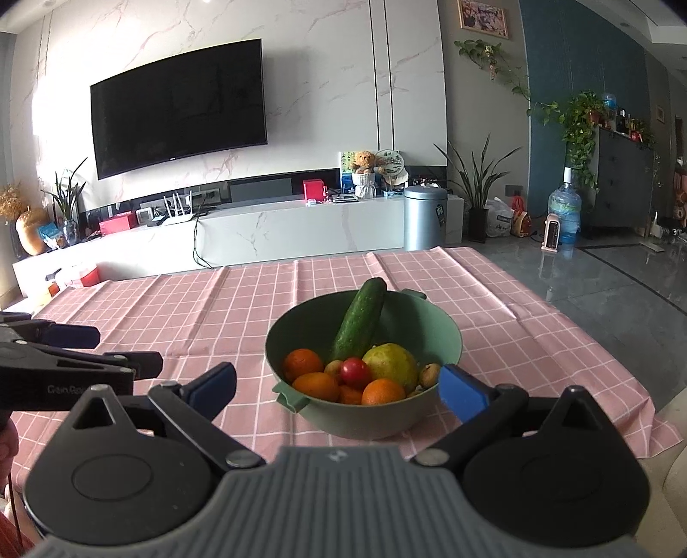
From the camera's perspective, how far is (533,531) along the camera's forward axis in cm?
3.2

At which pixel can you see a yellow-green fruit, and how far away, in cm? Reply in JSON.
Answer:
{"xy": [392, 362], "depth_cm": 30.5}

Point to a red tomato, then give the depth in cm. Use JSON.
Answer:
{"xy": [356, 372], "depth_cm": 29.2}

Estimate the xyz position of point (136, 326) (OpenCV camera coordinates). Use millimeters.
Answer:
(-363, 68, 495)

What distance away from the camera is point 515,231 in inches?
83.61

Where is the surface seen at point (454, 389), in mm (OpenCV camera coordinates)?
(42, 36, 107)

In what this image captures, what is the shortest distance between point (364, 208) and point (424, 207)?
37.2 centimetres

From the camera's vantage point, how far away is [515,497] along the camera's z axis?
1.61 inches

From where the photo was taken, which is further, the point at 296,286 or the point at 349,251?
the point at 349,251

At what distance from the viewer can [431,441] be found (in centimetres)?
27.7

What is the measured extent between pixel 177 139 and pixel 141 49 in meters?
0.784

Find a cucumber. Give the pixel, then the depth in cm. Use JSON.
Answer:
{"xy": [359, 323], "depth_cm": 34.7}

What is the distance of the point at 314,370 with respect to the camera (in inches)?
12.37

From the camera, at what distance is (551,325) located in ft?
1.403

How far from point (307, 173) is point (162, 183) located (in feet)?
3.209

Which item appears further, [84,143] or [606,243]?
[606,243]

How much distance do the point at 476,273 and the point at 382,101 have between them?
5.463 ft

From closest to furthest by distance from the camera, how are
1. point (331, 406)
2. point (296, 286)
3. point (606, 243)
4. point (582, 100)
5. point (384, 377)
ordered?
point (331, 406), point (384, 377), point (296, 286), point (582, 100), point (606, 243)

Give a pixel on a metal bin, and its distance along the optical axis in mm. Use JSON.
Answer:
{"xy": [424, 216], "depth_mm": 1659}

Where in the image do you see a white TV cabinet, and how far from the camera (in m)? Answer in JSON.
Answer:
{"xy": [279, 231], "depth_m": 1.837}

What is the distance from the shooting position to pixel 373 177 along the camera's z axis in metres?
1.895

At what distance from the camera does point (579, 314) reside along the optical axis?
1154 mm

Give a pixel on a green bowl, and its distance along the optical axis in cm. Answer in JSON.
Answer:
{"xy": [446, 343], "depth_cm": 32.8}
